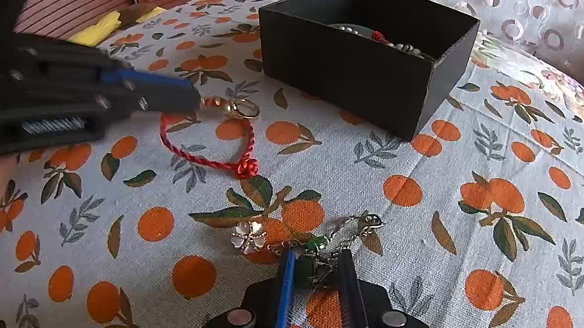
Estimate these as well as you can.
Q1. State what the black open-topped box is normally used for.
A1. holding small items

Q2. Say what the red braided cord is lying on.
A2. a patterned cloth

Q3. How wide is the pale flower charm at 248,235 from the gripper's point of view? Write numbers in words.
A3. sixteen millimetres

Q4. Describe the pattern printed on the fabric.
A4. The fabric is printed with orange fruits and green and grey leaves on a pale background.

